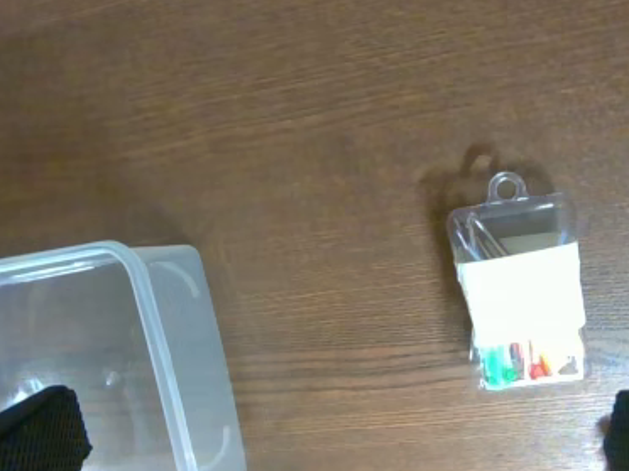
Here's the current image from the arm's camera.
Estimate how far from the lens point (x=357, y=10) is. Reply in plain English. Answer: Approximately 32.5 centimetres.
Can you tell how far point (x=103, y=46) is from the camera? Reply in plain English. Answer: Point (x=103, y=46) sits about 36.0 centimetres away.
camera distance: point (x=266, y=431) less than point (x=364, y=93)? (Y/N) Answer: N.
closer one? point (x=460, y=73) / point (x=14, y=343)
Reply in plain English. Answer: Point (x=460, y=73).
